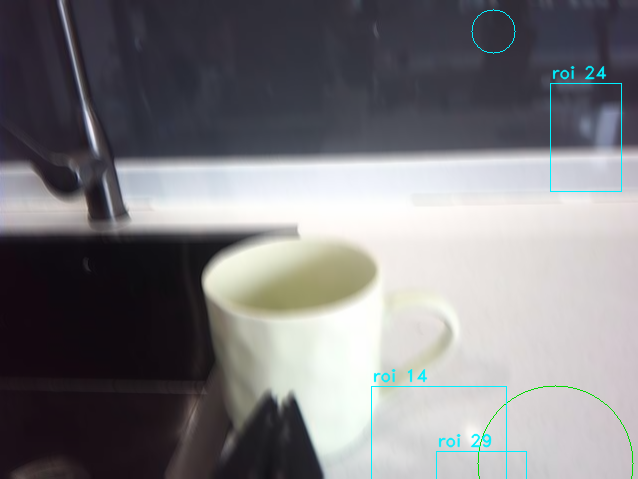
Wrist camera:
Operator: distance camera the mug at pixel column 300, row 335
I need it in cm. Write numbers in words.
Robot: nineteen centimetres
